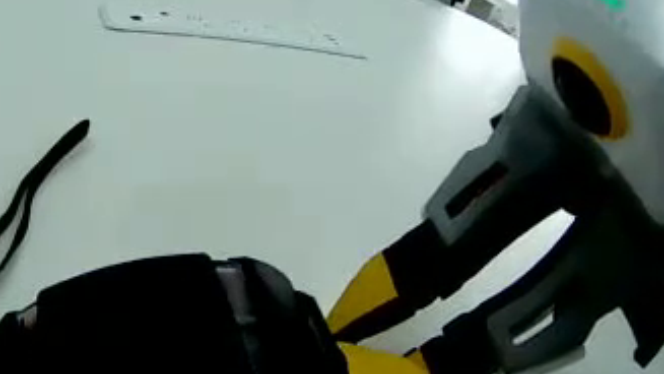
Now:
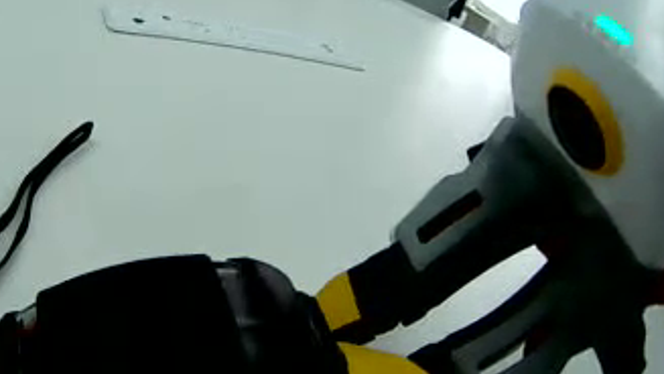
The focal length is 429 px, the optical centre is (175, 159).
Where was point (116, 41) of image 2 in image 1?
[115, 39]
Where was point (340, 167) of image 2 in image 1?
[344, 157]
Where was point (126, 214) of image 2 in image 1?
[127, 212]
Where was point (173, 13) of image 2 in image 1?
[172, 8]
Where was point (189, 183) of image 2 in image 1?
[191, 179]
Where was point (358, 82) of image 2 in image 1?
[362, 70]
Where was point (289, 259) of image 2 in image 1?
[294, 252]
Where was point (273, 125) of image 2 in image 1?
[275, 116]
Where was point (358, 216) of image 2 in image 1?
[364, 206]
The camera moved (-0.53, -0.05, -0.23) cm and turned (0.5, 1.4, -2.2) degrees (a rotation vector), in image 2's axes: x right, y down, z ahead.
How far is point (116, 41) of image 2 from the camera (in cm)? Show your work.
In image 1: (115, 39)
Lens distortion: small
Corrected for the turn = (115, 39) rotated by (-0.5, -1.4, 2.2) degrees = (109, 40)
Disparity in x = 109 - 116 = -7 px, too small to triangulate
Depth ≈ 32.8 cm
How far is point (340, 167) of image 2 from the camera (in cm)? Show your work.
In image 1: (344, 157)
Lens distortion: too large to triangulate
Depth ≈ 27.9 cm
